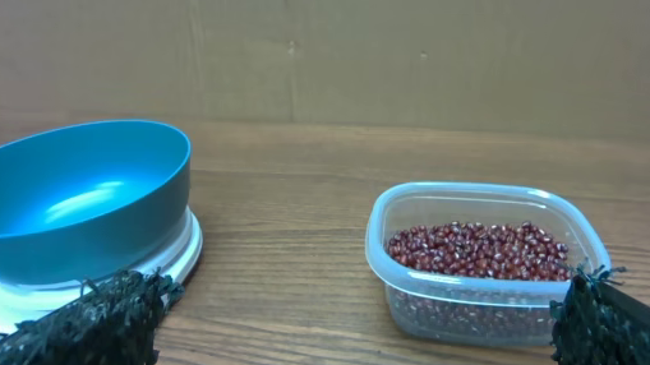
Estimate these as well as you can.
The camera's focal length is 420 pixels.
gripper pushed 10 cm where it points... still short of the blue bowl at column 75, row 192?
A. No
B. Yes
B
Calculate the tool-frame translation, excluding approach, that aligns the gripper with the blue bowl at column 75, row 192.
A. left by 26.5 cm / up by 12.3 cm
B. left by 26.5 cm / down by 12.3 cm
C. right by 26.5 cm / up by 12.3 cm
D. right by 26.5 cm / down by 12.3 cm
B
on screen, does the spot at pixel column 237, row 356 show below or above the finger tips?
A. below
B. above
A
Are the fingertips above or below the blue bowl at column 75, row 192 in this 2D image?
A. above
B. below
B
